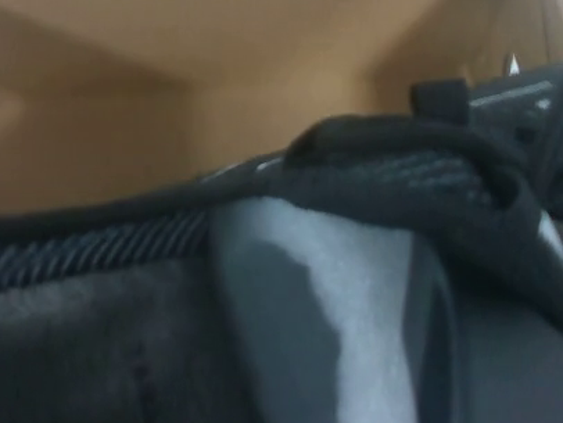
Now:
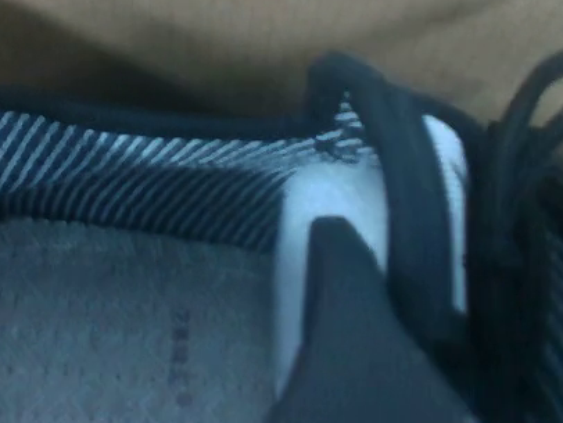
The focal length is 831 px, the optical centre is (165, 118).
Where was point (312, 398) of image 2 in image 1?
on the gripper
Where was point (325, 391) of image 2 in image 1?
on the gripper
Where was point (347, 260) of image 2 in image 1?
on the gripper
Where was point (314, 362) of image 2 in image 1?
on the gripper
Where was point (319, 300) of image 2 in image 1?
on the gripper
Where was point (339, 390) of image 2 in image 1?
on the gripper
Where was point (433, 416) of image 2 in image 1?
on the gripper
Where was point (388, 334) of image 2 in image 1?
on the gripper
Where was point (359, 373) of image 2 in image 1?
on the gripper
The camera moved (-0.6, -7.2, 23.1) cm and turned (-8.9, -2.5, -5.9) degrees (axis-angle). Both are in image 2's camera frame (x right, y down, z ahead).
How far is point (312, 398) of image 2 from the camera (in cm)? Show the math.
In image 1: it moves with the camera, so can't triangulate
Depth ≈ 7.2 cm
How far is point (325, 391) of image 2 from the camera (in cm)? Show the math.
In image 1: it moves with the camera, so can't triangulate
Depth ≈ 7.4 cm
